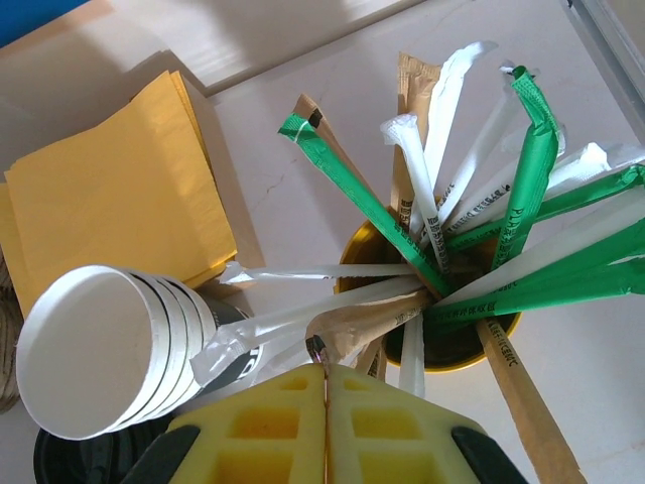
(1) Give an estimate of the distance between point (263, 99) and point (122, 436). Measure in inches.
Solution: They're about 13.0 inches apart.
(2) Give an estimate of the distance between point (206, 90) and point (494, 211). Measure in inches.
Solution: They're about 14.3 inches apart.
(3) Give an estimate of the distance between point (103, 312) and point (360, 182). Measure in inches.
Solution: They're about 7.3 inches apart.
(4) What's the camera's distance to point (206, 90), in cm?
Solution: Approximately 43.9 centimetres.
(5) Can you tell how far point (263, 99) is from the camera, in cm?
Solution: About 40.8 centimetres from the camera.
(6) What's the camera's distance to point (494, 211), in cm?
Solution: It's roughly 18.2 centimetres from the lens.
